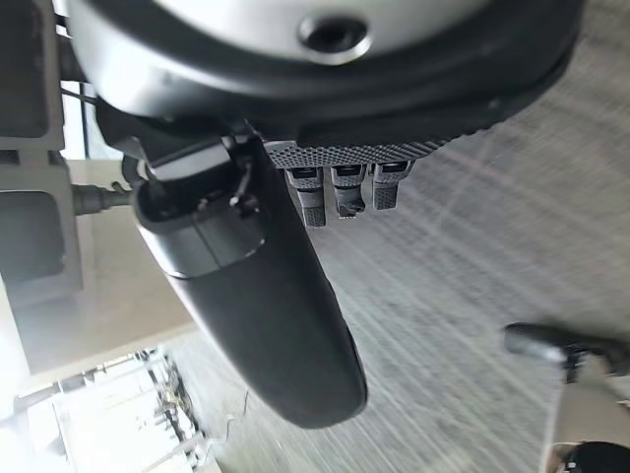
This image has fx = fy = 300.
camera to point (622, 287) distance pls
49.5 cm.

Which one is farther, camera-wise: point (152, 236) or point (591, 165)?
Point (591, 165).

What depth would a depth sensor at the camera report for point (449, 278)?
70.9 cm.

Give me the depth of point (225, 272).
6.9 cm.

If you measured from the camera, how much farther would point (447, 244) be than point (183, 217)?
63.3 cm.

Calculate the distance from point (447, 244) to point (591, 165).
28.5 cm.

